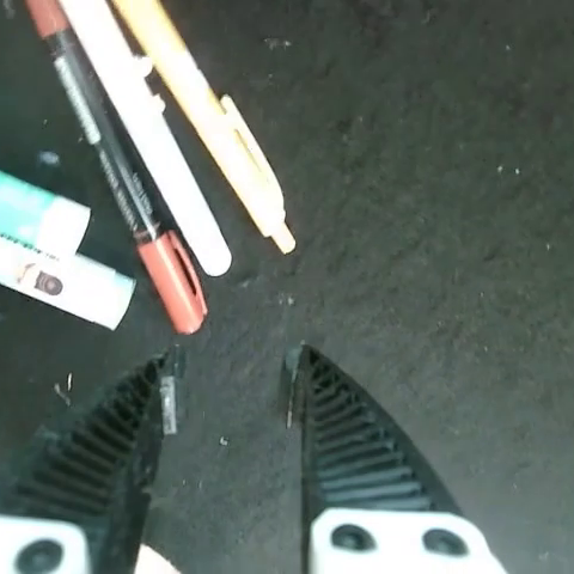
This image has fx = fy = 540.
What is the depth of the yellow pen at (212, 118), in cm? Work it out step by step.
Real size ≈ 1.7 cm
Endpoints: (195, 130), (235, 104)
Apparent size = √((235 - 195)² + (130 - 104)²) = 48 px
Depth = focal length · real size / apparent size = 540 · 1.7 / 48 = 19.1 cm
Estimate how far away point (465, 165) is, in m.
0.209
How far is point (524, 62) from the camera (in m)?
0.195
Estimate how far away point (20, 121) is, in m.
0.197
